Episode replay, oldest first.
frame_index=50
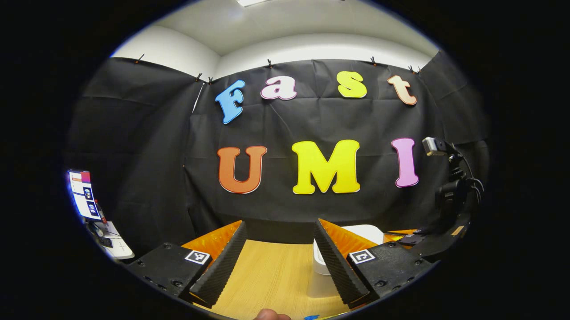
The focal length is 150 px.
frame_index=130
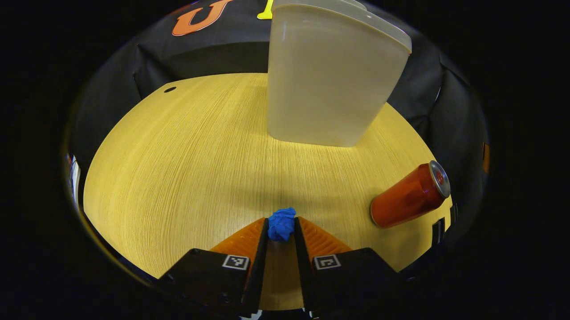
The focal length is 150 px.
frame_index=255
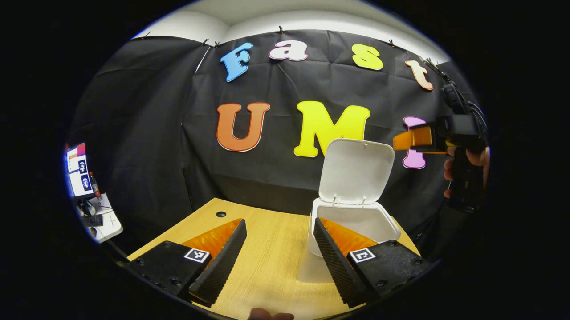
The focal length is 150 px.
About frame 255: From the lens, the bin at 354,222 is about 35.4cm away.
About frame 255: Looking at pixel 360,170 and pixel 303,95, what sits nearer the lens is pixel 360,170.
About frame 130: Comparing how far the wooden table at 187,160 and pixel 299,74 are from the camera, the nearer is pixel 299,74.
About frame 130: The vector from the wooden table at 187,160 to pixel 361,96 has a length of 29.7cm.
